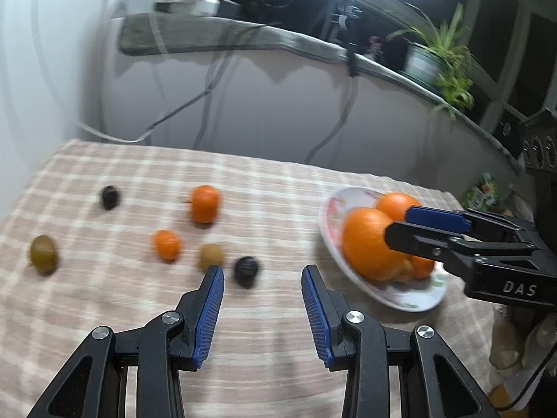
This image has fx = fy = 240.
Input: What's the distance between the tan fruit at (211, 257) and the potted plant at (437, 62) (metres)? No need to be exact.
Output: 0.68
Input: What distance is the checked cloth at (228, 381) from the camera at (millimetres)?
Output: 136
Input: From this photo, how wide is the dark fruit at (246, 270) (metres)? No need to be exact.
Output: 0.02
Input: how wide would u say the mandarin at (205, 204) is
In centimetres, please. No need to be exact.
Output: 3
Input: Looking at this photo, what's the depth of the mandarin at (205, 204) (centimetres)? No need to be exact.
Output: 22
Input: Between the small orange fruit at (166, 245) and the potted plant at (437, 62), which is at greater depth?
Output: potted plant
